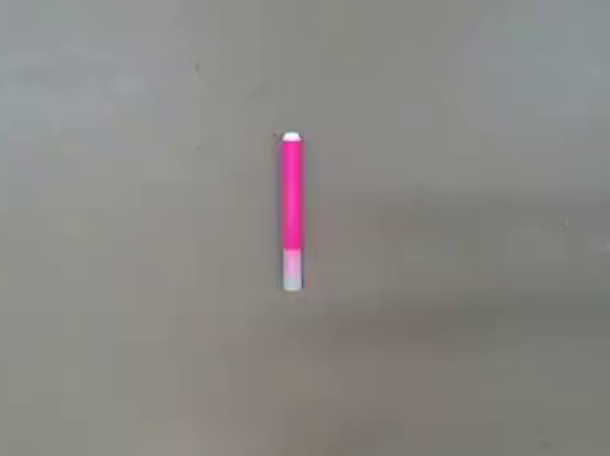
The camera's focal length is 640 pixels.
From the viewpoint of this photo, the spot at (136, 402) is 0.57 m away.
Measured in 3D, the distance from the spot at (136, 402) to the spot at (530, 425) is 0.37 m.
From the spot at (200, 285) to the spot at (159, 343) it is 0.07 m.
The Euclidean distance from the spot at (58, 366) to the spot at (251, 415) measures 0.18 m.
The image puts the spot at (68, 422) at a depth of 0.56 m.
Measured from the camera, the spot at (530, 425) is 0.60 m away.
